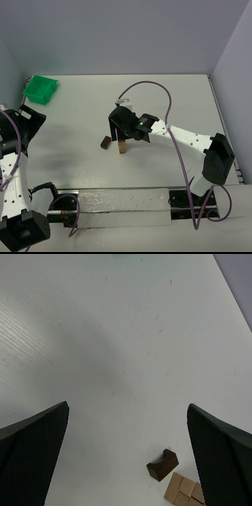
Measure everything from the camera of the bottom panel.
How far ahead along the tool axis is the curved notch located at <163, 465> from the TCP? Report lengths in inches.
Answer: 1.9 inches.
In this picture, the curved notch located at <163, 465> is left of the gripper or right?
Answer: Right.
